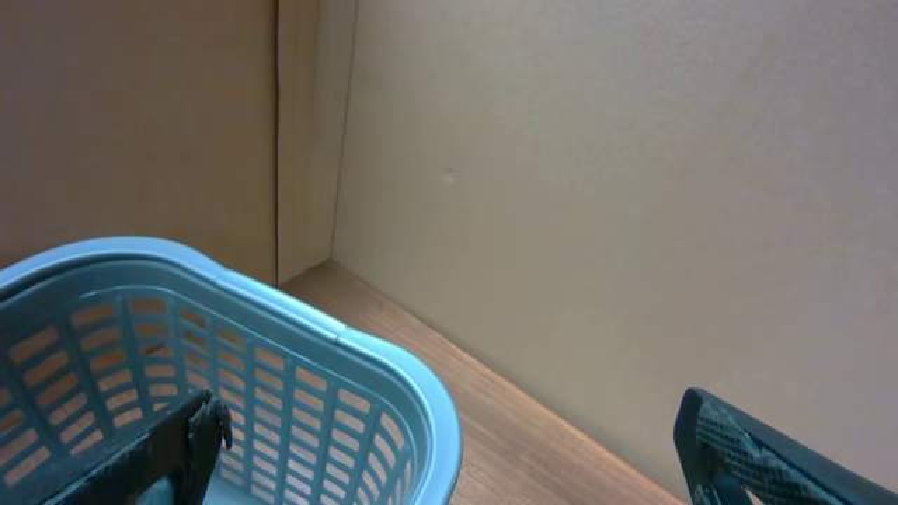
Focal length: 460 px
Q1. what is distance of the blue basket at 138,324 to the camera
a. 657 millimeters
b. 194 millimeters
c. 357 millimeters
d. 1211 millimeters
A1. c

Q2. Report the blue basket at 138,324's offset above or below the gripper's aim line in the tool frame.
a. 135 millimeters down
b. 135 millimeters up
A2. a

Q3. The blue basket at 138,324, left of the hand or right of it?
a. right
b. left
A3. b

